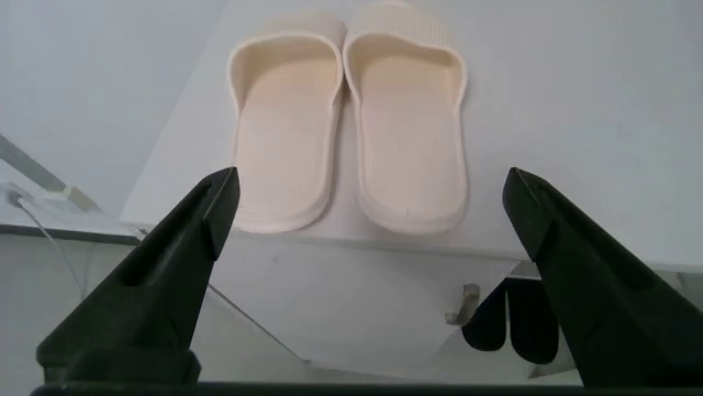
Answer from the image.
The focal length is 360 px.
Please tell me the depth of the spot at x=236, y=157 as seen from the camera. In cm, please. 28.6 cm
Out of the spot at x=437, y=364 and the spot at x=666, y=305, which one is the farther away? the spot at x=437, y=364
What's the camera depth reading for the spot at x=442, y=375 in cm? 75.0 cm
